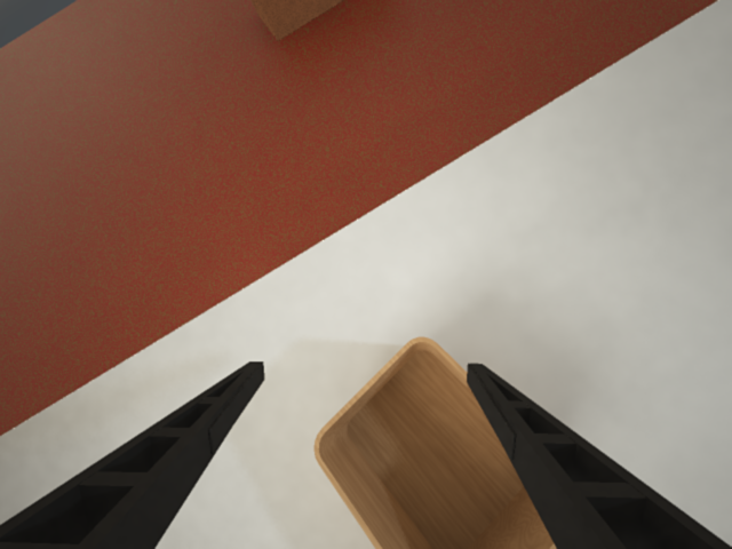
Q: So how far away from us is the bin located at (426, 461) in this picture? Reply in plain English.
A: From where the picture was taken, the bin located at (426, 461) is about 19.5 centimeters away.
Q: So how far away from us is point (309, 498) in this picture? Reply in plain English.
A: From where the picture was taken, point (309, 498) is about 20.5 centimeters away.
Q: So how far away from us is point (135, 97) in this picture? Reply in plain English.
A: From where the picture was taken, point (135, 97) is about 202.7 centimeters away.
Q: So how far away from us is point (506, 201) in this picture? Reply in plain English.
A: From where the picture was taken, point (506, 201) is about 24.6 centimeters away.
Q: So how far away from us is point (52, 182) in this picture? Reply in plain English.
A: From where the picture was taken, point (52, 182) is about 191.0 centimeters away.
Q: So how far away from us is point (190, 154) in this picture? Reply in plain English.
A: From where the picture was taken, point (190, 154) is about 171.0 centimeters away.
